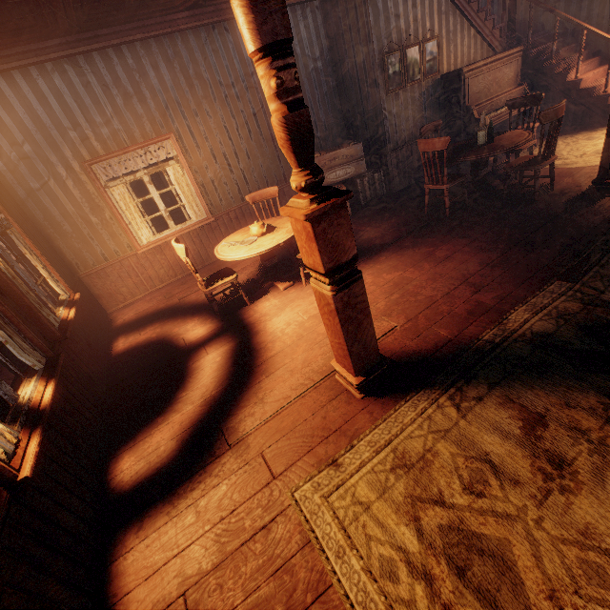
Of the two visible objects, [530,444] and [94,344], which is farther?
[94,344]

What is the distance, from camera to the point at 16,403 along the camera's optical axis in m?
2.31

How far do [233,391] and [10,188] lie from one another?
4942mm

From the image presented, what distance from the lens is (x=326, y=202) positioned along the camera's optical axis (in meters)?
1.81

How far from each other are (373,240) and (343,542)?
4.27 meters

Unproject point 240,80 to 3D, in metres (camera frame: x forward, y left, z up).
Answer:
(5.79, 1.22, 4.26)

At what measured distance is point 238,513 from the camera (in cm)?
213

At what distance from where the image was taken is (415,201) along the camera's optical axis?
606 cm

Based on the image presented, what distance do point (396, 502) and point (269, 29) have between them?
2.64 m

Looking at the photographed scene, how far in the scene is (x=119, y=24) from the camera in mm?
4617

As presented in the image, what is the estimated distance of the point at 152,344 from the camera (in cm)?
445

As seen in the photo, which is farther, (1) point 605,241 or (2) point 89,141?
(2) point 89,141

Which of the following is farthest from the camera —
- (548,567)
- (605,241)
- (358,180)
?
(358,180)

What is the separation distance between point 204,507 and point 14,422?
1466mm

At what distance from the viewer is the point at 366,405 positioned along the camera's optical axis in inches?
99.9

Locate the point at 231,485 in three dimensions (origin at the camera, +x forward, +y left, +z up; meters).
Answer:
(2.31, 0.56, -1.37)

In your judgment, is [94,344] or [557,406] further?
[94,344]

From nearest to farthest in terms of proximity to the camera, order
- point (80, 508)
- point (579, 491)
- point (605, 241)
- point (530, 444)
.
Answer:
point (579, 491), point (530, 444), point (80, 508), point (605, 241)

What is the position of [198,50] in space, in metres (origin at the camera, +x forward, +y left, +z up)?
(5.32, 1.85, 4.43)

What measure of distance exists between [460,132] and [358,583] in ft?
26.1

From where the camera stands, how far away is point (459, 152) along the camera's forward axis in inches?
196

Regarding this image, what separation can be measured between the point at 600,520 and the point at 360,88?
7275 millimetres

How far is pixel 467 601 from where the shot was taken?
145 cm
